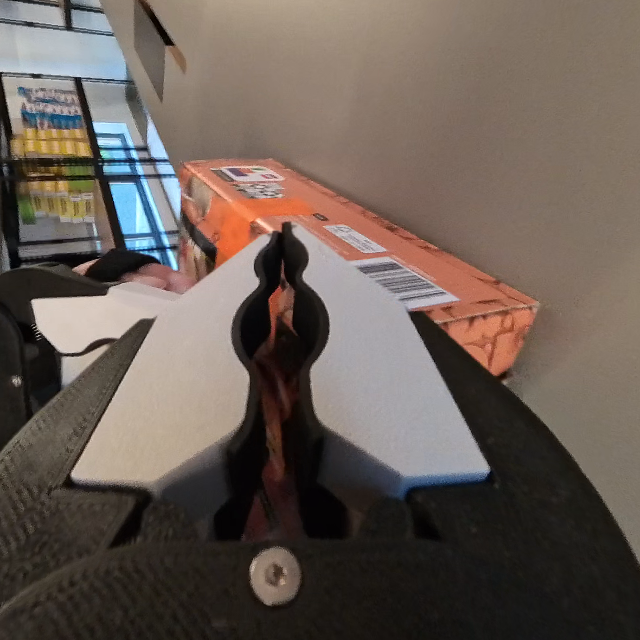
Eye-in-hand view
[request] For pixel x=280, y=17 and pixel x=443, y=49, whose distance to the camera is larger? Reply in plain English.
[reply] Between pixel x=443, y=49 and pixel x=280, y=17, the one that lies farther from the camera is pixel x=280, y=17.
[request] For pixel x=315, y=147 and pixel x=121, y=135, whose distance to the camera is larger? Reply in plain English.
[reply] Between pixel x=121, y=135 and pixel x=315, y=147, the one that lies farther from the camera is pixel x=121, y=135.
[request] For pixel x=257, y=453 and pixel x=100, y=62, whose distance to the camera is larger? Reply in plain English.
[reply] Between pixel x=100, y=62 and pixel x=257, y=453, the one that lies farther from the camera is pixel x=100, y=62.
[request] What's the depth of pixel x=575, y=588 in this frame? I need it in mm. Reply in plain English.
[reply] Pixel x=575, y=588 appears at a camera distance of 59 mm.
